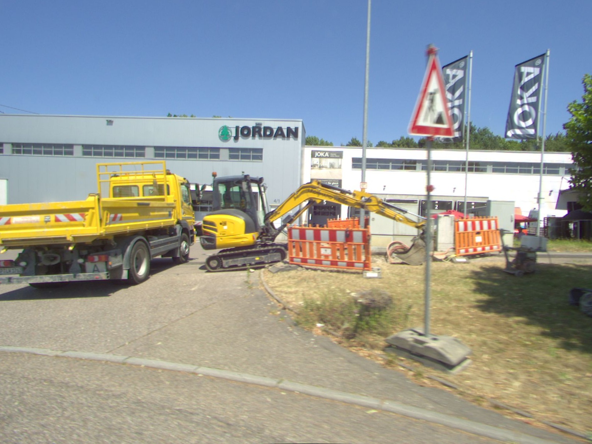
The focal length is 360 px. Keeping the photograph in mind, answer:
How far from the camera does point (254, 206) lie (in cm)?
1001

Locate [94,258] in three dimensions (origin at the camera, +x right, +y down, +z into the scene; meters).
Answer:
(-3.92, 0.67, 7.17)

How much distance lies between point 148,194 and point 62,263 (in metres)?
3.33

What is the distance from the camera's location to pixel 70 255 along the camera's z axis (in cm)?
745

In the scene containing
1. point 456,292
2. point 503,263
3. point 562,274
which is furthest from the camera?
point 503,263

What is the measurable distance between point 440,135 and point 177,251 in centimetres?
919

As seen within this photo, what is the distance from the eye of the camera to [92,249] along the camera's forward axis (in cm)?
769

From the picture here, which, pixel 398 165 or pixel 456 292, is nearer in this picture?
pixel 456 292

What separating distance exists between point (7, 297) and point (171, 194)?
491 centimetres

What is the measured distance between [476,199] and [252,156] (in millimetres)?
24257

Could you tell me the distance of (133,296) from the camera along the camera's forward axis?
23.4 feet

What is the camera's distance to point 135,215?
327 inches

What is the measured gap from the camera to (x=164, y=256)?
441 inches

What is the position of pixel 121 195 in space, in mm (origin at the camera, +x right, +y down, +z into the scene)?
(-5125, -748, 10847)

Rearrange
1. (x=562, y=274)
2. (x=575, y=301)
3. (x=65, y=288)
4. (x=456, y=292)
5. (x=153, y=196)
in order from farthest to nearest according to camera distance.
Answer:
(x=153, y=196) > (x=65, y=288) > (x=562, y=274) > (x=456, y=292) > (x=575, y=301)

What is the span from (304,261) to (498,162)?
37.4 metres

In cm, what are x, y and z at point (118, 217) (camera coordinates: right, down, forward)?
(-369, -9, 765)

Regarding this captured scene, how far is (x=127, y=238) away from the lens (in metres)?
8.33

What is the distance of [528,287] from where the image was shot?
6.74 metres

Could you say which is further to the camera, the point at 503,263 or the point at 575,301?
the point at 503,263

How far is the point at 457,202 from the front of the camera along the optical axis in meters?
38.4

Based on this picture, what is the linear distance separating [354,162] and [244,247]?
37.8 meters

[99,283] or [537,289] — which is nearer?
[537,289]
